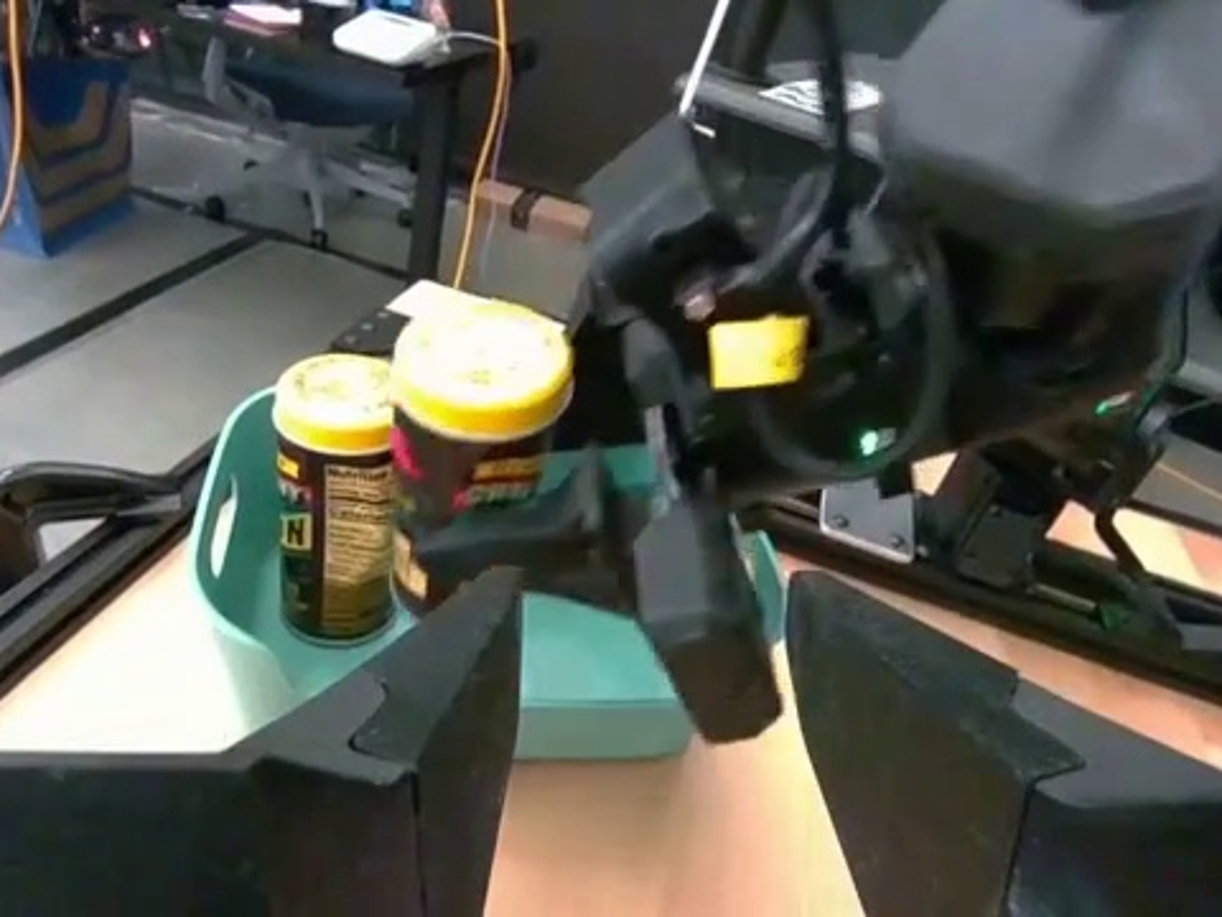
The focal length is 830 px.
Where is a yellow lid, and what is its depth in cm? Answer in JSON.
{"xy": [482, 355], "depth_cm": 23.5}
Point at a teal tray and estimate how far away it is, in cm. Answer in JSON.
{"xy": [599, 711], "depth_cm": 28.4}
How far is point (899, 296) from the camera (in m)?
0.18
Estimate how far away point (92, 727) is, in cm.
29.0
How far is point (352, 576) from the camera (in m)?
0.32
